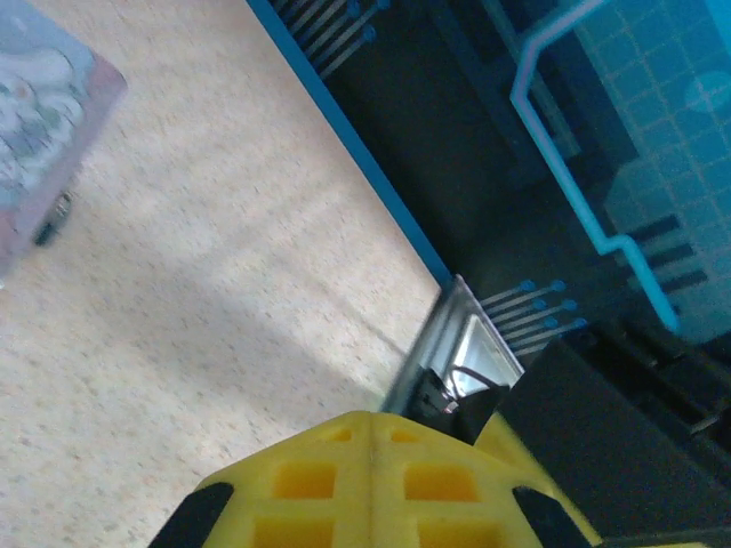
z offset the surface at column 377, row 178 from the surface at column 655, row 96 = 0.144 meters
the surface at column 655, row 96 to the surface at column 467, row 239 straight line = 0.290 meters
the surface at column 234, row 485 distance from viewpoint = 0.062 meters
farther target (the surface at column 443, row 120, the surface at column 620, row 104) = the surface at column 443, row 120
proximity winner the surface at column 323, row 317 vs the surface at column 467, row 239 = the surface at column 323, row 317
